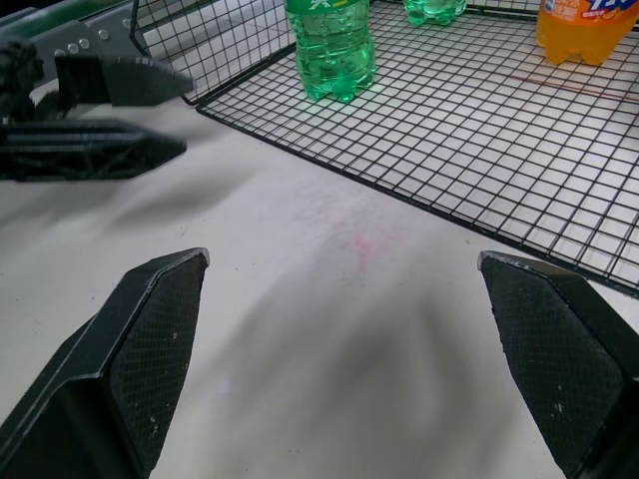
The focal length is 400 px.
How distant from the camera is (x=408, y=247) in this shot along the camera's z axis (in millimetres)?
197

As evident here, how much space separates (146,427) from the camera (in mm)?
68

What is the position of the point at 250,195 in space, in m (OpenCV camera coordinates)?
(-0.040, -0.027, 0.245)

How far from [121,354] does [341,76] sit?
27.3 centimetres

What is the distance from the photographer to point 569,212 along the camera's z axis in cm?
19.5

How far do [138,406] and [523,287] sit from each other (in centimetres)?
7.8

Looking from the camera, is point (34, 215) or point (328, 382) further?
point (34, 215)

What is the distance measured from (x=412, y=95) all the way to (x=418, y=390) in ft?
0.735

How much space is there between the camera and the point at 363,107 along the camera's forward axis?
11.67 inches

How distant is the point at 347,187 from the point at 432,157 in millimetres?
56

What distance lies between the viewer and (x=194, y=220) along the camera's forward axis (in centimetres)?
23.7

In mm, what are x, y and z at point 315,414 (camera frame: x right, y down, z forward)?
(0, 66, 148)

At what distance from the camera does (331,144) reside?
0.268 m

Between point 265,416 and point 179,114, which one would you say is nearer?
point 265,416

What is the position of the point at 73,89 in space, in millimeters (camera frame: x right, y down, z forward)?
(-153, -95, 248)

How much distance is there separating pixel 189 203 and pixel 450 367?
0.585ft

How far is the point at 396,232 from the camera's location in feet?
0.672

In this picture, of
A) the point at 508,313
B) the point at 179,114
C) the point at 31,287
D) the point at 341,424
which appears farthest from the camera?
the point at 179,114

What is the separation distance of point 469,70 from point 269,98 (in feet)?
0.526

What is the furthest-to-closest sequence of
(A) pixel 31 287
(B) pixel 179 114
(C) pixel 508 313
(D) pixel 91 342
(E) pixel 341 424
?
(B) pixel 179 114 → (A) pixel 31 287 → (E) pixel 341 424 → (C) pixel 508 313 → (D) pixel 91 342

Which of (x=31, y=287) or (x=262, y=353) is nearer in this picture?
(x=262, y=353)

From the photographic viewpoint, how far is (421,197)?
0.718 feet

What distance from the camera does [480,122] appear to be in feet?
0.843
